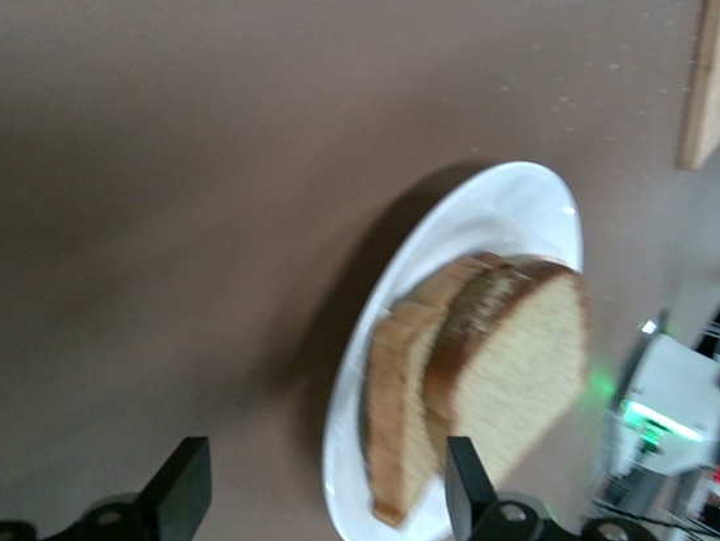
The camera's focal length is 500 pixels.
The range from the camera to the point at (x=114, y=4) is 5 inches.
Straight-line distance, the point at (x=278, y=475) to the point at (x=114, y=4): 8 inches.
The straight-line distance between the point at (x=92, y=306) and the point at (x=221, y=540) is 5 inches.
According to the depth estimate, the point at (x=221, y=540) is 9 inches from the camera.
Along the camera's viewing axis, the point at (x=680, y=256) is 27 inches out.
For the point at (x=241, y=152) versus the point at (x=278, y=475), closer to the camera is the point at (x=241, y=152).
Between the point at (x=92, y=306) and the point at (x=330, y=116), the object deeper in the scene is the point at (x=330, y=116).
